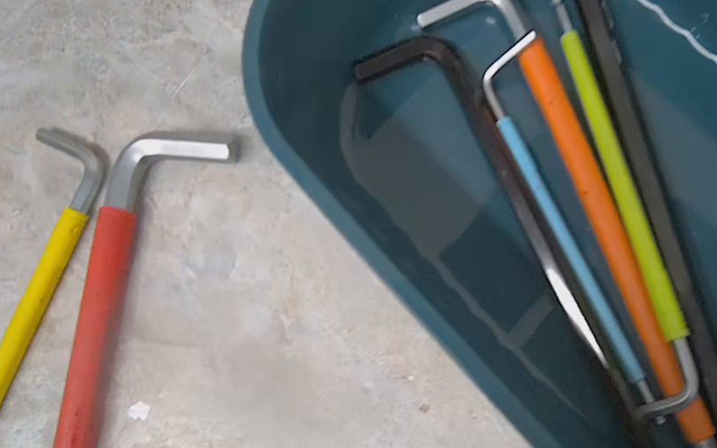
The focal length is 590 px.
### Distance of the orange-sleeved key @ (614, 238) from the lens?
211 mm.

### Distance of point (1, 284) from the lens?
291 mm.

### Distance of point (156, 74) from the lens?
297 mm.

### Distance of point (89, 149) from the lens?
289 mm.

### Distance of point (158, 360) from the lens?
263 mm.

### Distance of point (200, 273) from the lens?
267 mm.

